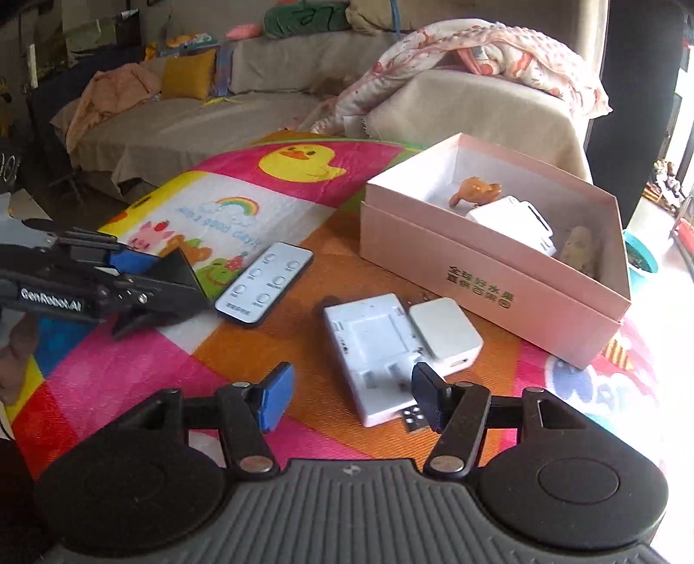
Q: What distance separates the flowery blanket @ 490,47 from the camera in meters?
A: 0.344 metres
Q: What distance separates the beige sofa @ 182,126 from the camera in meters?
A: 0.845 metres
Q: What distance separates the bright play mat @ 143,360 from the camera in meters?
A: 0.184 metres
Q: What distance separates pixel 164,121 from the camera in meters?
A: 0.960 metres
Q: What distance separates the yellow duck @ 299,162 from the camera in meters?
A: 0.396 metres
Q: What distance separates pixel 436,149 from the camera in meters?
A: 0.283 metres
